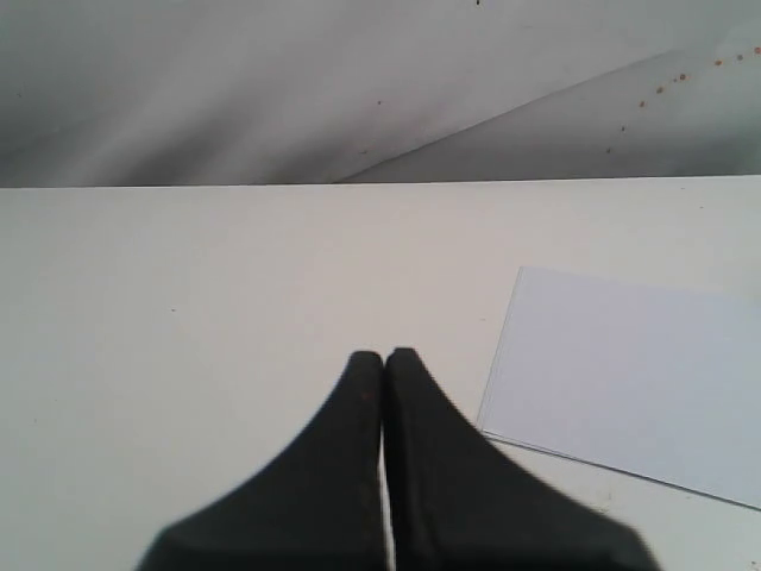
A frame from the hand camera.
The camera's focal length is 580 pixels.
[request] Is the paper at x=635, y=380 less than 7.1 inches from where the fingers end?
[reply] no
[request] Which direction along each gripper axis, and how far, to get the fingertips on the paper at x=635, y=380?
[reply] right by 7.1 inches / down by 6.1 inches / forward by 10.3 inches
